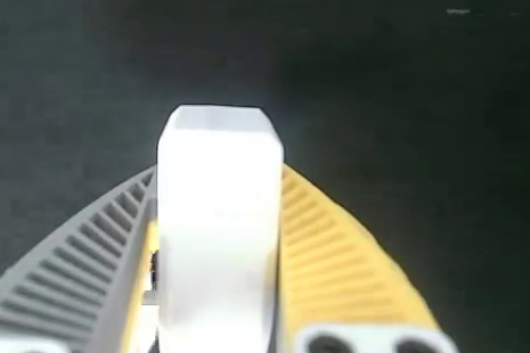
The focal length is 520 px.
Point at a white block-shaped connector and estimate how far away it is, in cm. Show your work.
Location: (221, 153)
Edges: (160, 243), (276, 243)
Apparent span = 276 - 160 = 116 px
Physical span ≈ 2.3 cm
Depth = focal length · physical span / apparent span = 520 · 2.3 / 116 = 10.3 cm
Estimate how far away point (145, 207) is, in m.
0.109
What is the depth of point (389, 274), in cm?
8.9
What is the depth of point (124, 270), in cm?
9.4
